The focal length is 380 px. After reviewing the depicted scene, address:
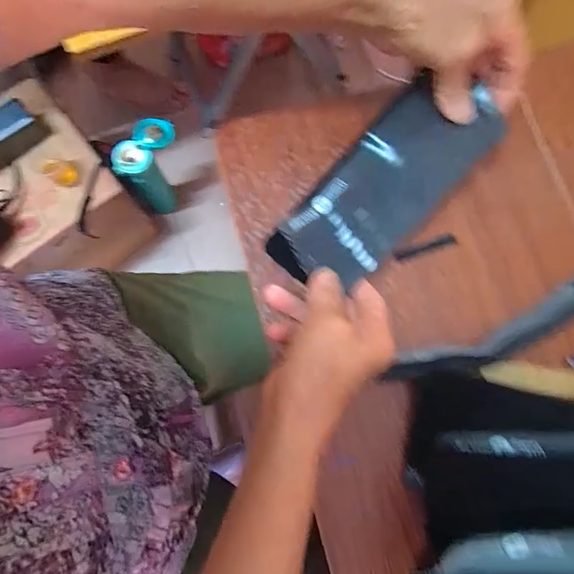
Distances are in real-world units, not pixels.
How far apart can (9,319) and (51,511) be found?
10.9 centimetres

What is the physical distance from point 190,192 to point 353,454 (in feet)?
2.515

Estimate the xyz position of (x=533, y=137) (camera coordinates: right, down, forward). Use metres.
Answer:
(0.209, -0.127, 0.322)

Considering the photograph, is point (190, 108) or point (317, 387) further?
point (190, 108)

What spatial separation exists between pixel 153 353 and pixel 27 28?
25.5 cm

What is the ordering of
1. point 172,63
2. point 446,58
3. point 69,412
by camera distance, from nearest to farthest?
point 69,412 → point 446,58 → point 172,63

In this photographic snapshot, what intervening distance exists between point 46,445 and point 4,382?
4.3cm

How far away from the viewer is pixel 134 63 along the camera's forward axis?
2.785 ft

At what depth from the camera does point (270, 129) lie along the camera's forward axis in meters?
0.346

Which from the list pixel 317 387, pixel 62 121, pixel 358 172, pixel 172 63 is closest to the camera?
pixel 317 387

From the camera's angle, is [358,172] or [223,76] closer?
[358,172]

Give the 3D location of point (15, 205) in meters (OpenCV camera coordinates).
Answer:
(-0.450, -0.136, 0.628)

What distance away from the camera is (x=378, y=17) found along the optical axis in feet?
0.807

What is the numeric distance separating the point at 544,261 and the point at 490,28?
7.72 inches

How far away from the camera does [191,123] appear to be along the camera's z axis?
3.143 ft

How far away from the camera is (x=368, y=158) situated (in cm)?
29.4

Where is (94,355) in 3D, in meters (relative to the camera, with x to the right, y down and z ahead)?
(-0.139, 0.049, 0.273)

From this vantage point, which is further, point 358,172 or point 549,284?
point 549,284

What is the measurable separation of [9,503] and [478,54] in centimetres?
38.8

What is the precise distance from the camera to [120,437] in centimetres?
27.8

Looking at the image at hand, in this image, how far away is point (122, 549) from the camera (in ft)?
0.856

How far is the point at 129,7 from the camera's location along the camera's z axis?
0.226 m

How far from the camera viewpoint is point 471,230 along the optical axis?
329 mm
